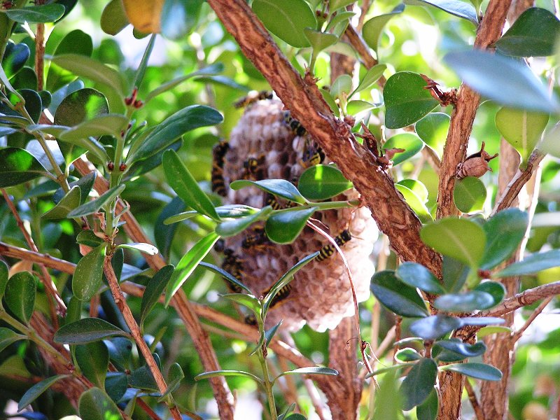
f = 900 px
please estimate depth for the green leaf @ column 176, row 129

217 millimeters

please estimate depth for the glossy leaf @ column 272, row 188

219 millimeters

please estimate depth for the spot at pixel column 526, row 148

225 millimeters

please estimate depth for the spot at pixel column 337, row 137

223 millimeters

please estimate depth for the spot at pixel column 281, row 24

241 millimeters

